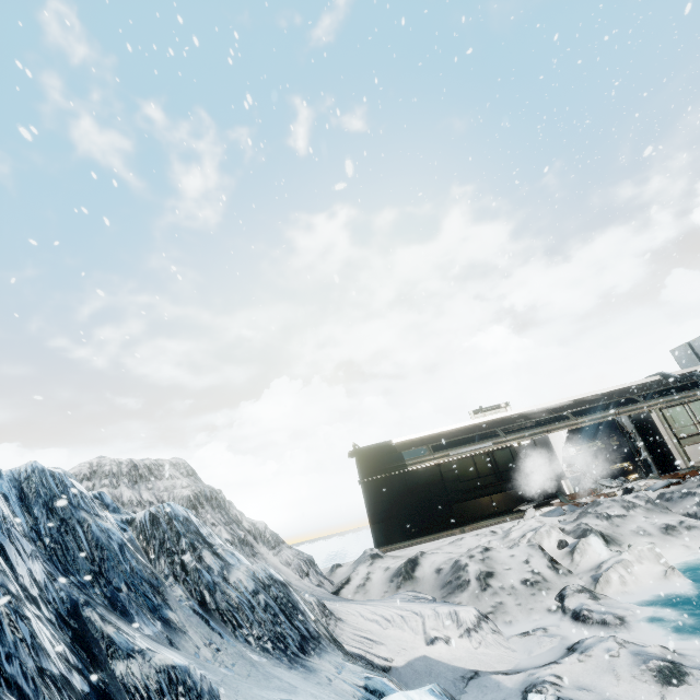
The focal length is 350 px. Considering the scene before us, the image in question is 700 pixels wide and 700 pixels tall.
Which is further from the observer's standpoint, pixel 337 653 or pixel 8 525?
pixel 337 653

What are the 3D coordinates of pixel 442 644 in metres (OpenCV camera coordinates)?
(1.73, 5.52, 6.56)

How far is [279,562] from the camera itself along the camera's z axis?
1027cm

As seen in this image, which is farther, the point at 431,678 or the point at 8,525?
the point at 431,678

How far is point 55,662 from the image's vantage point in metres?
3.26

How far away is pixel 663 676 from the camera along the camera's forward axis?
4664mm

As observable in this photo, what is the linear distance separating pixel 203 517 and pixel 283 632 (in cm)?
561

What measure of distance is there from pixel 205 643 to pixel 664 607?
341 inches

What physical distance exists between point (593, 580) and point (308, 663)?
7324mm

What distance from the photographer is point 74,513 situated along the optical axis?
5.69m

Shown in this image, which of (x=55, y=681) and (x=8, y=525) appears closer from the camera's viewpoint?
(x=55, y=681)

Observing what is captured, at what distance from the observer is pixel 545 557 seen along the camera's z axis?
9.31 m

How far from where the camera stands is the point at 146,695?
3.41 m

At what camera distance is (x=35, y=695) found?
9.40 ft

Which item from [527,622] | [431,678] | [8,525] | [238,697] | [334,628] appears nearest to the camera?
[238,697]

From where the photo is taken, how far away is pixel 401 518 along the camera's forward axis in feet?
49.8

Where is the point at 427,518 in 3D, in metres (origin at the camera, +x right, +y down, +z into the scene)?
(3.33, 7.29, 15.11)

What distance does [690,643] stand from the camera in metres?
5.64

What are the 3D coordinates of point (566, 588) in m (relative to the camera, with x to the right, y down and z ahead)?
(4.91, 5.43, 7.95)

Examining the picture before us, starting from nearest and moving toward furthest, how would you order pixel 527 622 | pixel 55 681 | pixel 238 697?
pixel 55 681
pixel 238 697
pixel 527 622

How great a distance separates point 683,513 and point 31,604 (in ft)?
51.9

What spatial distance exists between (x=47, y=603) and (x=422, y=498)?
13.8m

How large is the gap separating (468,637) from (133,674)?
5872 millimetres
